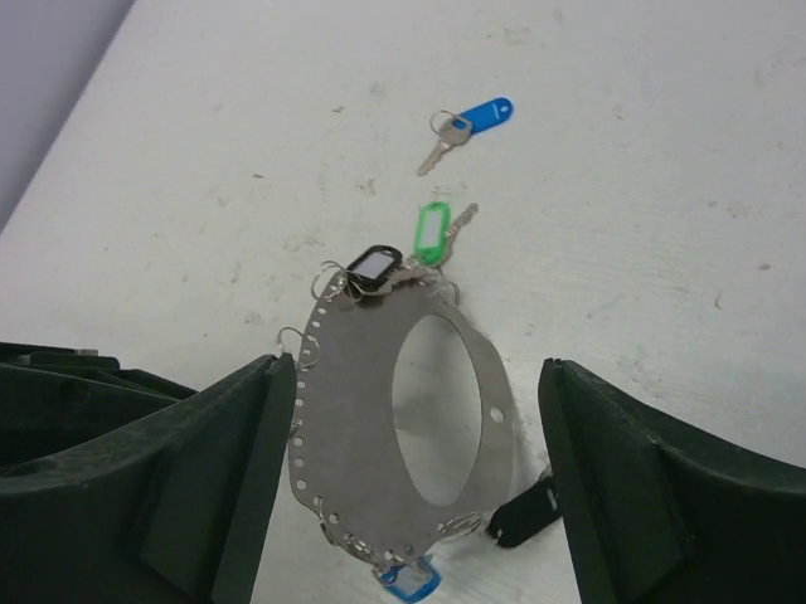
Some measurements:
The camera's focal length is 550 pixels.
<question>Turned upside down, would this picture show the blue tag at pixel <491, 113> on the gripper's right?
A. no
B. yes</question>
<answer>A</answer>
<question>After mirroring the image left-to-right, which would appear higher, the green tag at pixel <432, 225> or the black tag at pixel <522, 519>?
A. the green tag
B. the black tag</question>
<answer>A</answer>
